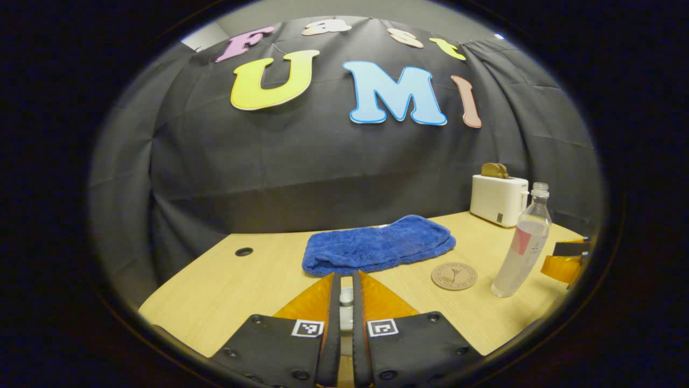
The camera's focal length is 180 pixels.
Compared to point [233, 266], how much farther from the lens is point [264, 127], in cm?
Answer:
14.1
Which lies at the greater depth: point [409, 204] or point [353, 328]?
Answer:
point [409, 204]
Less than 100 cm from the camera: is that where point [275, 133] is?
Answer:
Yes.
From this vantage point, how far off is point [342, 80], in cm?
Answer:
48.7
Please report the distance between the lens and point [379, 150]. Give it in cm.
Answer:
54.7
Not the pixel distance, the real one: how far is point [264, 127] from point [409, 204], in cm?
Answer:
60.3
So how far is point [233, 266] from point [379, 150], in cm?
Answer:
59.1
